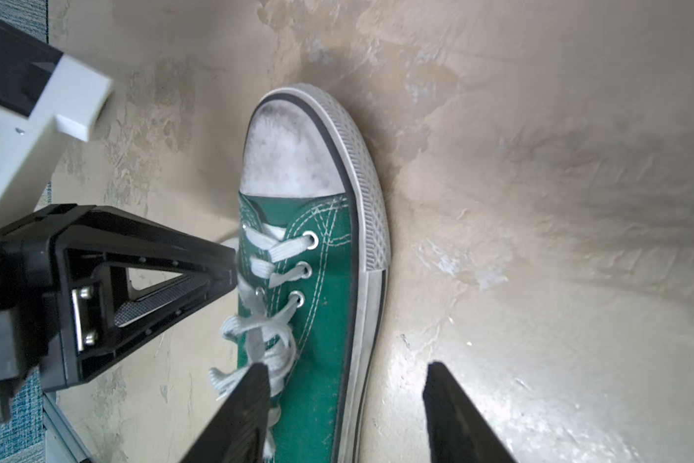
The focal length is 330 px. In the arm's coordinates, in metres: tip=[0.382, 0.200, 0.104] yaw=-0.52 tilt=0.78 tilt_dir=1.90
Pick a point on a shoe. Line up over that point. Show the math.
Shoe: pixel (314, 252)
Where the gripper would land: (447, 307)
Error right in the image ≈ -0.056 m
Error up in the image ≈ 0.025 m
Image right, in the arm's axes = (cos(yaw), sin(yaw)) = (cos(-0.52), sin(-0.52)) = (0.868, -0.497)
Image up, in the arm's axes = (-sin(yaw), cos(yaw)) = (0.497, 0.868)
Move = error right · image right + error up · image up = -0.056 · (0.868, -0.497) + 0.025 · (0.497, 0.868) = (-0.036, 0.050) m
Goal = tip + move = (0.382, 0.200) + (-0.036, 0.050) = (0.346, 0.250) m
Length of the move = √((-0.036)² + 0.050²) = 0.062 m
Lined up already (within 0.02 m)? 0.062 ≥ 0.02, so no
